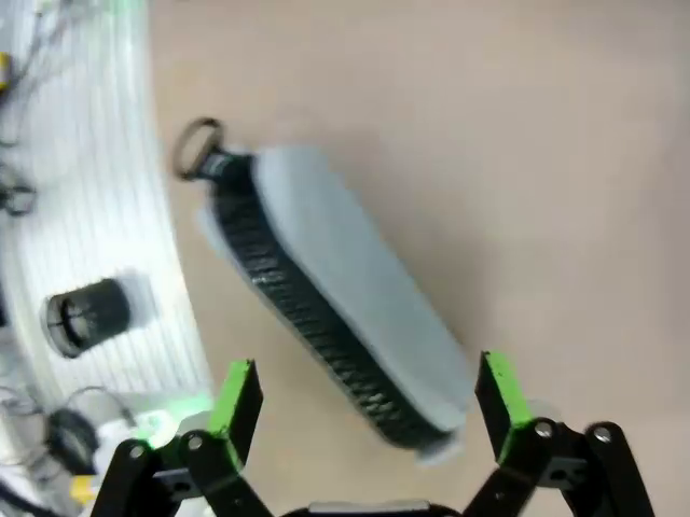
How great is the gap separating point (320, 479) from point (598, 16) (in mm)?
450

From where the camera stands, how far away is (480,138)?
0.814 ft

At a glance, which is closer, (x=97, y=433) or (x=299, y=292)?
(x=299, y=292)

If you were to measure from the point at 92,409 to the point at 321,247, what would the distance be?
1.783ft

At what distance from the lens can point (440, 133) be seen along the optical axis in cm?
25.2

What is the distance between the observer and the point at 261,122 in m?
0.268

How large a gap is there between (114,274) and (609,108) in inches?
22.41

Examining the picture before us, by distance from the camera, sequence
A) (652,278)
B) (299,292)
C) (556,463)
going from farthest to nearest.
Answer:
(652,278) → (299,292) → (556,463)

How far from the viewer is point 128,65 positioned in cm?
41.5

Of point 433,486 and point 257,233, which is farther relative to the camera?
point 433,486

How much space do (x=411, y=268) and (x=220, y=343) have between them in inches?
6.26

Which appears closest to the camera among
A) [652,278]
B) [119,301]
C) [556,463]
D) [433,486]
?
[556,463]

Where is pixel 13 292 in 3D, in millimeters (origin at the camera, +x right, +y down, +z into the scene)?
(-565, 44, 495)

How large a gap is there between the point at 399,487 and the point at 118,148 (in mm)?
501

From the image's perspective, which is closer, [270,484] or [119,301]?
[270,484]

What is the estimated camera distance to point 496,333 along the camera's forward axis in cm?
26.7

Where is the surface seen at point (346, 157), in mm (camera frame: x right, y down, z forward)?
(1, -75, 263)

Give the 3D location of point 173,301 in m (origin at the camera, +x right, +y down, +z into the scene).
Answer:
(-0.215, 0.043, 0.456)

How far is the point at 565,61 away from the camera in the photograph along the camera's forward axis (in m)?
0.228

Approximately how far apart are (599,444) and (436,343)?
164mm

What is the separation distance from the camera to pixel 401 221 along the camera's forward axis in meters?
0.264

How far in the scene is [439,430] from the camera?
201 mm

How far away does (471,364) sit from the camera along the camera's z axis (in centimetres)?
27.2
